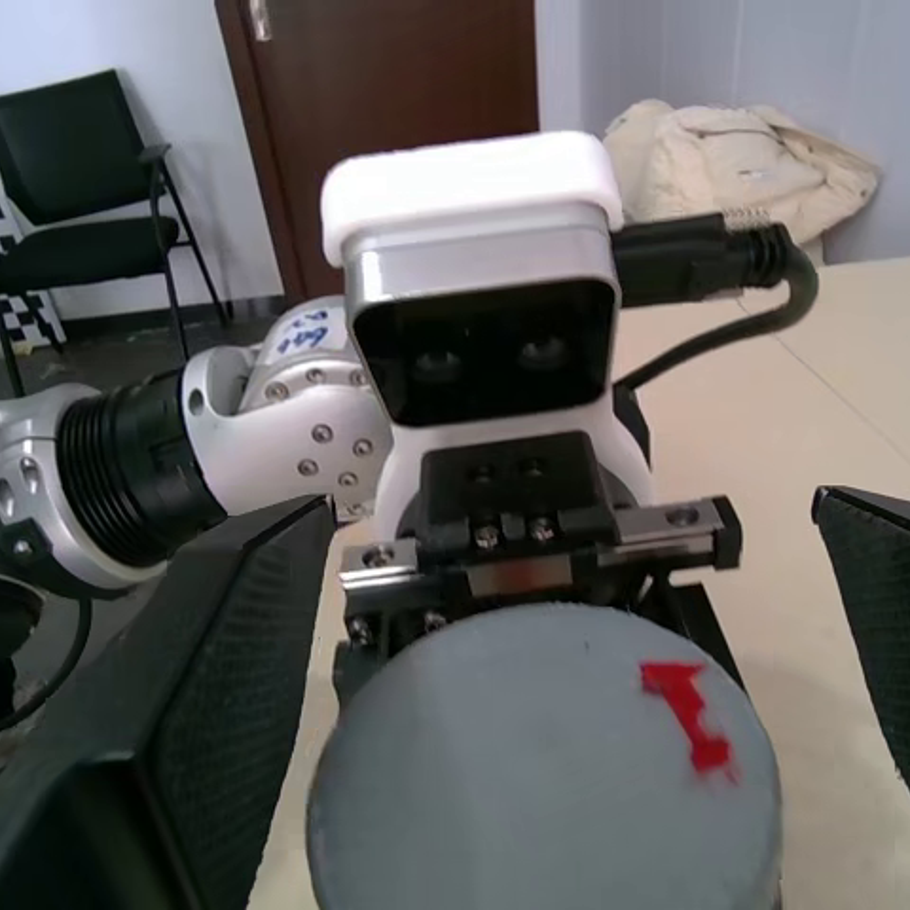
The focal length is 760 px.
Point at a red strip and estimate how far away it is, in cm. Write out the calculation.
Position in the image: (672, 681)
Endpoints: (668, 664), (707, 771)
Span in the image = √((707 − 668)² + (771 − 664)²) = 114 px
Real span ≈ 1.2 cm
Distance = focal length × real span / span in the image = 760 × 1.2 / 114 = 8.0 cm
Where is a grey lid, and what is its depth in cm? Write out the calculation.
Position in the image: (507, 772)
Endpoints: (323, 757), (772, 757)
Span in the image = 772 − 323 = 449 px
Real span ≈ 4.8 cm
Distance = focal length × real span / span in the image = 760 × 4.8 / 449 = 8.1 cm
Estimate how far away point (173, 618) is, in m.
0.067
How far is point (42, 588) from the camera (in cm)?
22.4
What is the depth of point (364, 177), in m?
0.113
